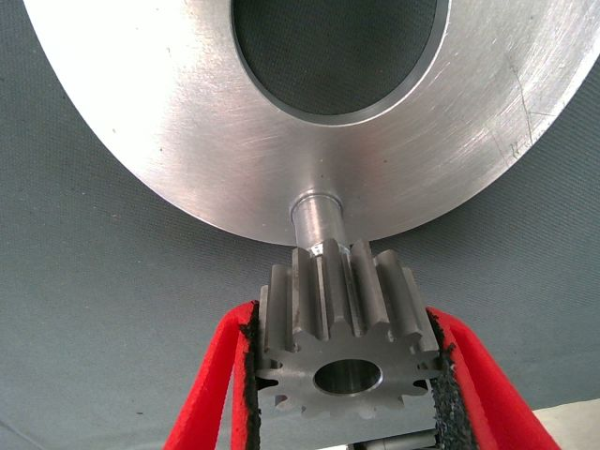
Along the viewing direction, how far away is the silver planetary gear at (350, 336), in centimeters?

7.1 centimeters

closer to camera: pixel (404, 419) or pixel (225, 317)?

pixel (225, 317)

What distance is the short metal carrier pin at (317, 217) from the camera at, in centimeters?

10.2 centimeters

